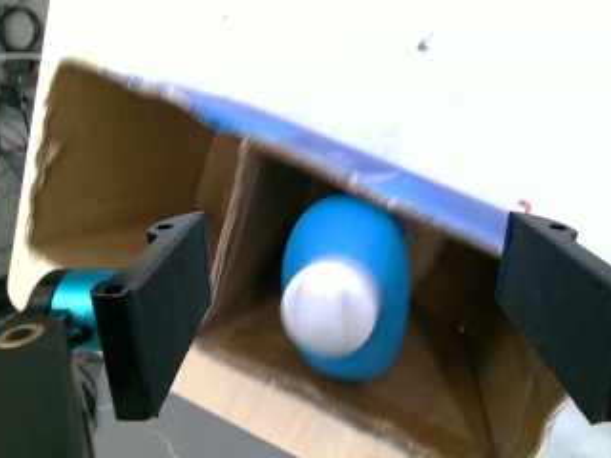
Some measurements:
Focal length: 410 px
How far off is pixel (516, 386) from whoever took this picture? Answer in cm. About 20.5 centimeters
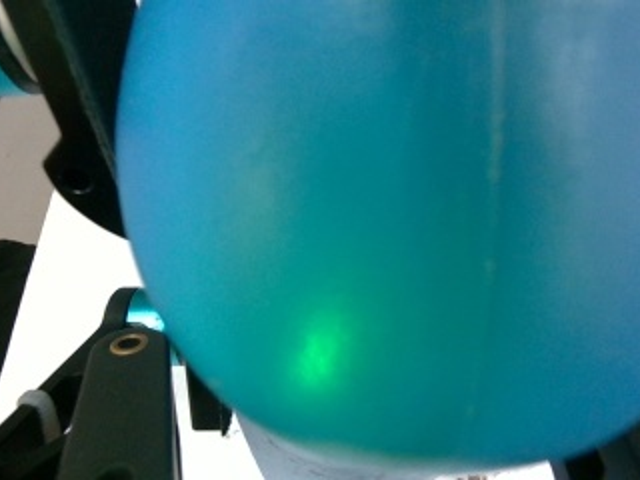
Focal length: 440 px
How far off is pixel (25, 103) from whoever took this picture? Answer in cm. About 112.7 centimeters
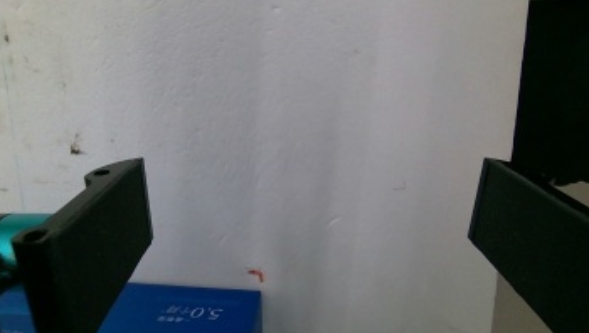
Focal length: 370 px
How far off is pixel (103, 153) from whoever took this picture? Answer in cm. About 21.5 centimeters
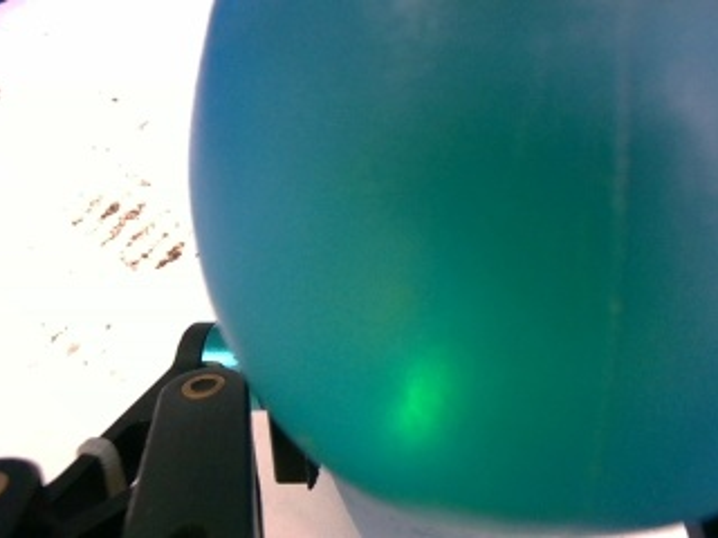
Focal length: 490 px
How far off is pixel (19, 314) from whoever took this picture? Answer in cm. About 21.7 centimeters
